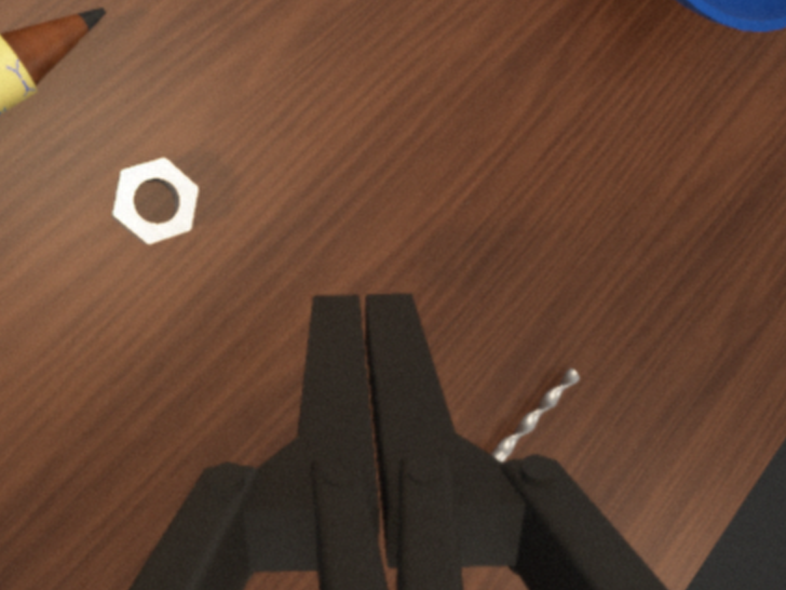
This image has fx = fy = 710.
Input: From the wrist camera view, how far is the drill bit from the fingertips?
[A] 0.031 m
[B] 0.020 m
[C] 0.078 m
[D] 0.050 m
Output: [C]
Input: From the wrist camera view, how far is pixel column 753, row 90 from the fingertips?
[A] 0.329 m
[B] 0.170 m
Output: [B]
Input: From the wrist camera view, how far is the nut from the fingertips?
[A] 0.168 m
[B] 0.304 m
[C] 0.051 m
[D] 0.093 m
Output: [C]
